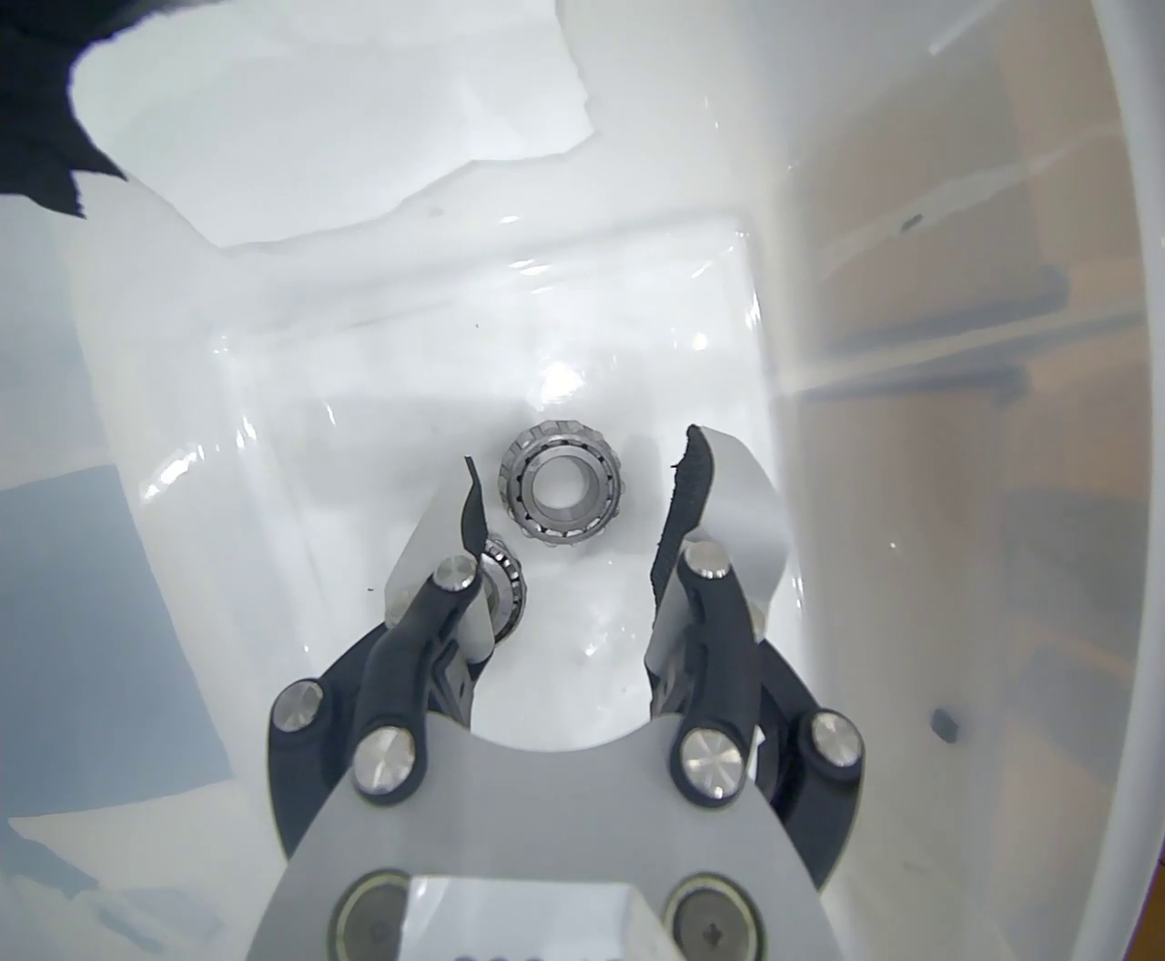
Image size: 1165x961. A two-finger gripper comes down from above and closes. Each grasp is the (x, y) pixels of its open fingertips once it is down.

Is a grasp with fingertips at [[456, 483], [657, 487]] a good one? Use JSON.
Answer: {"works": true}

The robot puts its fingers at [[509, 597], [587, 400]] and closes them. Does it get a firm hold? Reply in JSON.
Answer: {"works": false, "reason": "blocked"}

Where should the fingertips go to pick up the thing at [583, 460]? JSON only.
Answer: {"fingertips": [[462, 461], [653, 502]]}

